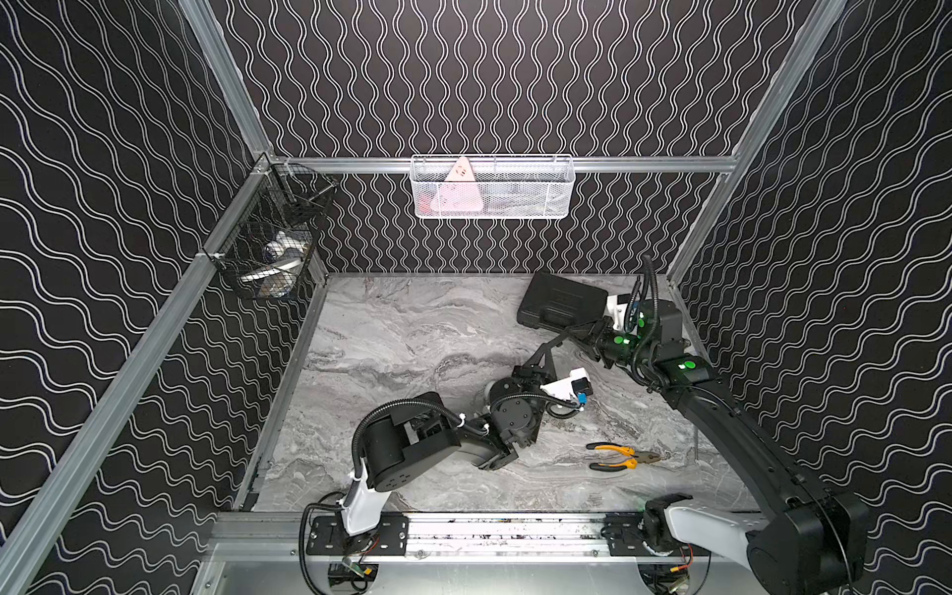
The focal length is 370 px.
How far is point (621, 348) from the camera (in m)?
0.668
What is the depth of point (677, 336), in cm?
59.9
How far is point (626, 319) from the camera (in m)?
0.645
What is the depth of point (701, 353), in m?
1.109
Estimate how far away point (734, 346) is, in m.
0.976
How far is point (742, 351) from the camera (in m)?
0.938
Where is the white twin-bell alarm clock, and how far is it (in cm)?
(514, 417), 63.5 cm
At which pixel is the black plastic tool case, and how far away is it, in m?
(550, 302), 1.090 m
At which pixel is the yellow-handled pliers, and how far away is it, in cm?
(634, 456), 85.8 cm
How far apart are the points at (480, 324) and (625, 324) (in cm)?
52.2
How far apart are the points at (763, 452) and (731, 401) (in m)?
0.078
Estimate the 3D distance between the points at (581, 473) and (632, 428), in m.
0.180
